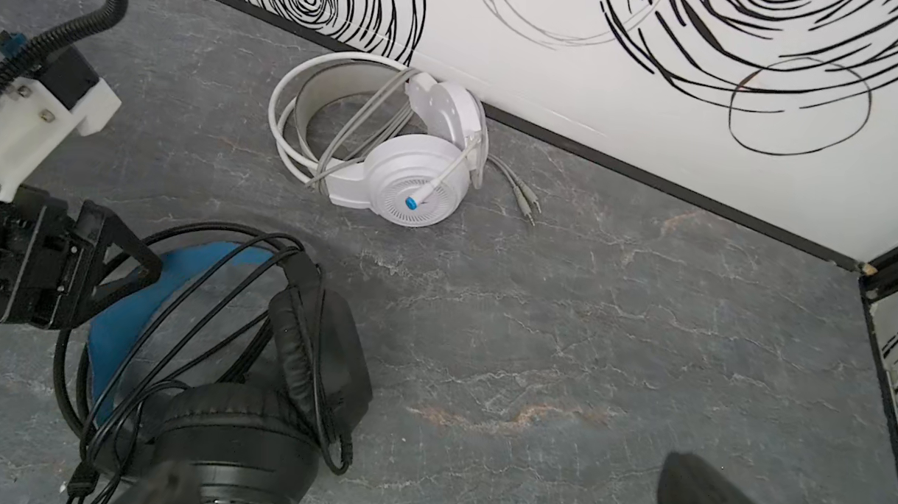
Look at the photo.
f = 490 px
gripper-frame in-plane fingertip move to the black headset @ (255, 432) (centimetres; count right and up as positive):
[-9.0, -13.7]
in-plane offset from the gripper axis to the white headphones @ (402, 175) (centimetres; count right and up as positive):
[-1.7, -8.4]
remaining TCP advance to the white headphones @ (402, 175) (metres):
0.319
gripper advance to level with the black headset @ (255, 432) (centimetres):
12.3
